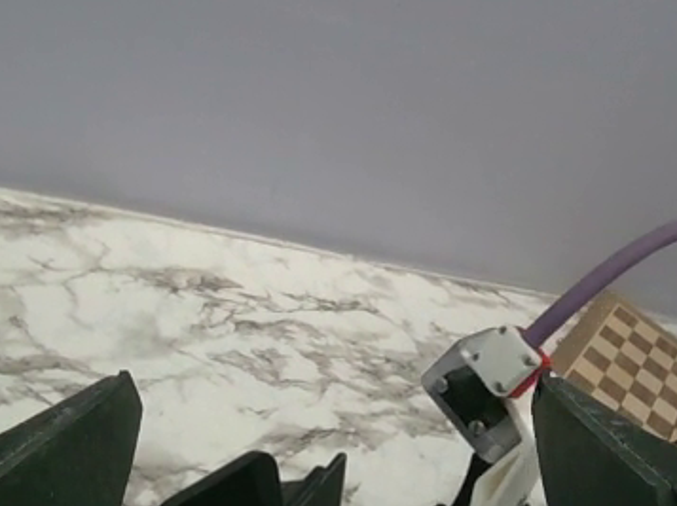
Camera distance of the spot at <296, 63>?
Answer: The camera is 0.663 meters from the spot at <296, 63>.
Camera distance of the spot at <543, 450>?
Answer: The camera is 0.140 meters from the spot at <543, 450>.
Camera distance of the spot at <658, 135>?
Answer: The camera is 0.790 meters from the spot at <658, 135>.
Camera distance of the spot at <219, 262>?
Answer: The camera is 0.714 meters from the spot at <219, 262>.
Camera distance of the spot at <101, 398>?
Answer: The camera is 0.133 meters from the spot at <101, 398>.
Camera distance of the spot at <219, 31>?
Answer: The camera is 0.632 meters from the spot at <219, 31>.
